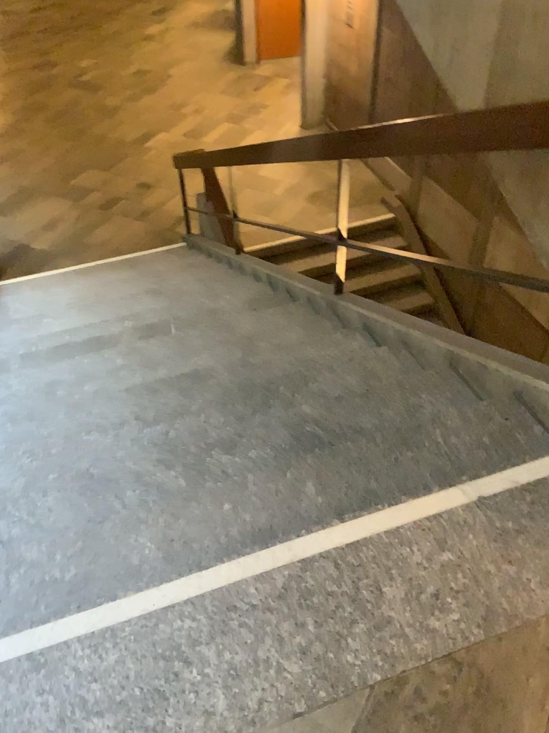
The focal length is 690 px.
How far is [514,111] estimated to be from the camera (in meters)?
1.79

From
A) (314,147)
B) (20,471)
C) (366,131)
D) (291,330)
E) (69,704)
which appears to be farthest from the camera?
(291,330)

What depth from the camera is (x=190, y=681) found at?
134cm

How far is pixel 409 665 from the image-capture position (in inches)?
52.8

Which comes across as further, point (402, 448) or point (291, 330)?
point (291, 330)

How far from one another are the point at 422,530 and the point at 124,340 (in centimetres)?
237

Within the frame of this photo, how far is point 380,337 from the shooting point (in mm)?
2842

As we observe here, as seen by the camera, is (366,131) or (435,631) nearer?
(435,631)

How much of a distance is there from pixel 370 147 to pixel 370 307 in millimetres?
748

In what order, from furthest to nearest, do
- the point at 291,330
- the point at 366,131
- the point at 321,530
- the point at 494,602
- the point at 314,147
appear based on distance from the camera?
the point at 291,330 → the point at 314,147 → the point at 366,131 → the point at 321,530 → the point at 494,602

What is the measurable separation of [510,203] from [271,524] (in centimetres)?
125

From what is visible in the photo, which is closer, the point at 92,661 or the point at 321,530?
the point at 92,661

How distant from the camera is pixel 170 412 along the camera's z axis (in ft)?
8.25

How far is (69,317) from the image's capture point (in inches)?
172

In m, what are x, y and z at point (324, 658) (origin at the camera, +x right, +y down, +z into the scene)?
(0.10, 0.57, 1.36)

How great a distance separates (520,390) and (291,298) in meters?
1.81

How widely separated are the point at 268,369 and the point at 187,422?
1.61 feet

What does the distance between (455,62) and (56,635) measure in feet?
6.72

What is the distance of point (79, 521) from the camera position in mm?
1895

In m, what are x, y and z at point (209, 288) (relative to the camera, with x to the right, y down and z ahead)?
(-0.41, -0.50, 4.40)

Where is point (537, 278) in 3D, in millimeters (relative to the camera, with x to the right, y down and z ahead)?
(763, -256, 2007)

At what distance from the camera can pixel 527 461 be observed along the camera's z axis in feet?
5.64

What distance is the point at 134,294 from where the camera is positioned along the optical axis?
184 inches
